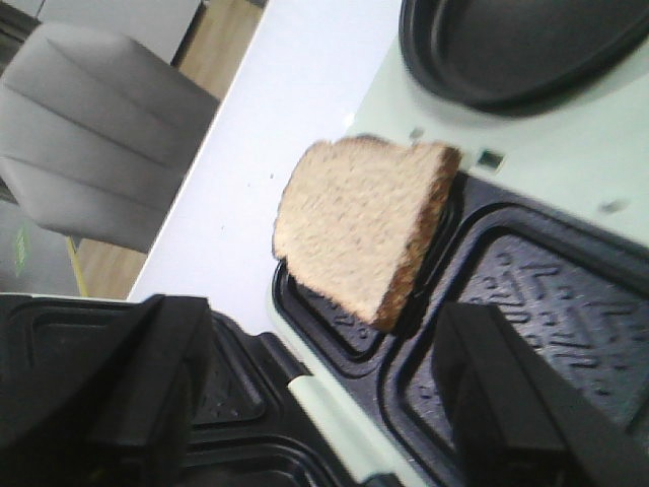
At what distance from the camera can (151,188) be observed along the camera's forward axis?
1349 mm

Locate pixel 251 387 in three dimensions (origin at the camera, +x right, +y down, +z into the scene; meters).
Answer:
(-0.041, 0.093, 0.279)

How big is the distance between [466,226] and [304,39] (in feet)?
1.199

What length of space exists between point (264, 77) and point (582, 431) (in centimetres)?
57.0

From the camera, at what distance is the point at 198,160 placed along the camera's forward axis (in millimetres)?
654

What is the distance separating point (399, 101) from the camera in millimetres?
322

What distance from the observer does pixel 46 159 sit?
1222mm

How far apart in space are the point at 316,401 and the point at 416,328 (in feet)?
0.235

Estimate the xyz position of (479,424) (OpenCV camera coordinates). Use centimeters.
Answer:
(2.5, 3.4, 8.3)

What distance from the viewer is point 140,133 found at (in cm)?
128.7

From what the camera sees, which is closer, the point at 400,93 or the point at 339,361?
the point at 339,361

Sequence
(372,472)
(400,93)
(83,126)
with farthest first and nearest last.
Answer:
(83,126) → (400,93) → (372,472)

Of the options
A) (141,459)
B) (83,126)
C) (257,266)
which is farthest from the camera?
(83,126)

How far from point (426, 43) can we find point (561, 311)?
0.178 meters

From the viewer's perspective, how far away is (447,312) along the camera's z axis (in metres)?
0.106

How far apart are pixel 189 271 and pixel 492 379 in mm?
532

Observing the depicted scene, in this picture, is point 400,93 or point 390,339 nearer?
point 390,339

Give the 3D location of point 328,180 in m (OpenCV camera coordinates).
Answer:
(0.002, -0.028, 0.335)

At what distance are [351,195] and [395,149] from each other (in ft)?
0.131

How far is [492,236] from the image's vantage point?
0.828ft

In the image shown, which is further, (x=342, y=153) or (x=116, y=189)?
(x=116, y=189)

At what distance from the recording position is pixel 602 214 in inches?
8.42

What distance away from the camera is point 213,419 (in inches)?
9.82
